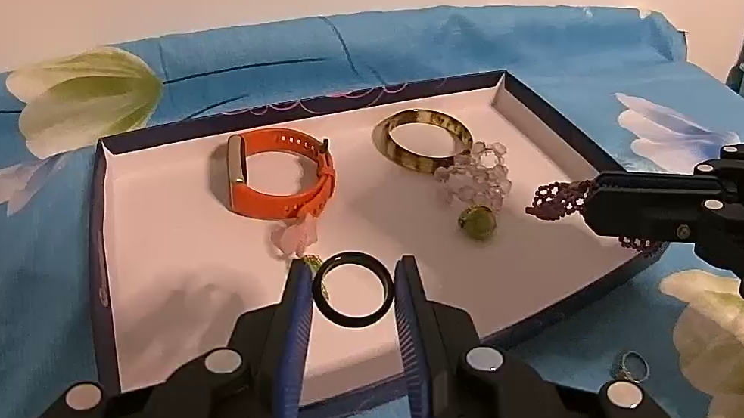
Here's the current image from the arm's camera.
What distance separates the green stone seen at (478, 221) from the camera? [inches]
9.7 inches

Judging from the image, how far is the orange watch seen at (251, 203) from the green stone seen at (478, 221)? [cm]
12.2 centimetres

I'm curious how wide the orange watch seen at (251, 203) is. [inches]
2.3 inches

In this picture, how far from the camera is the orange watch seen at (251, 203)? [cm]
23.9 centimetres

